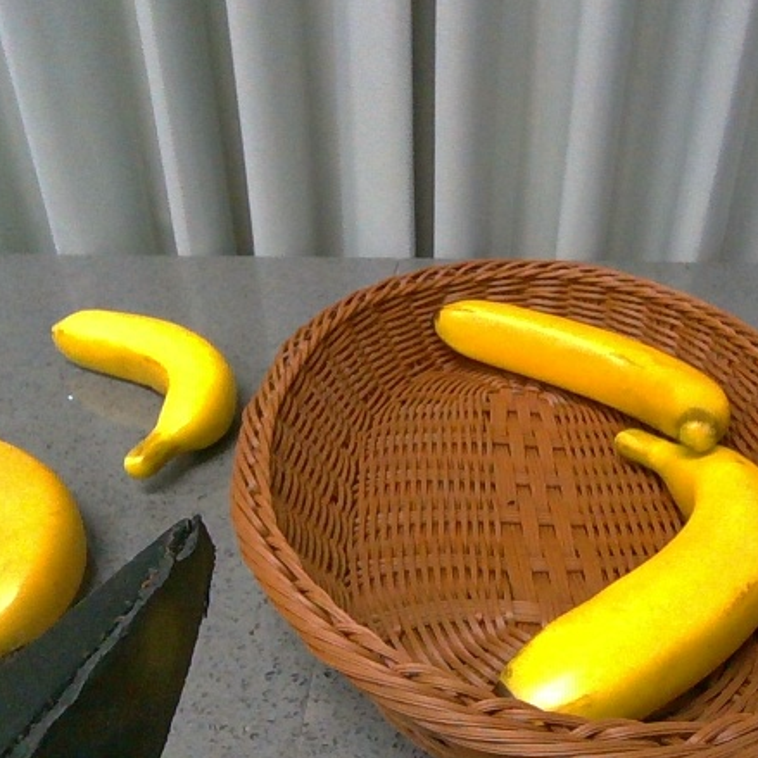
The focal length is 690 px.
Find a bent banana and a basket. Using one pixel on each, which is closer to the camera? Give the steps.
Bent banana: at (587, 360), depth ≈ 38.0 cm
Basket: at (434, 501), depth ≈ 32.7 cm
Comparison: 32.7 < 38.0
Closer to the camera: basket
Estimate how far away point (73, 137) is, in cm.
60.6
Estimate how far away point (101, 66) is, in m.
0.59
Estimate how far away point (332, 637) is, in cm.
19.3
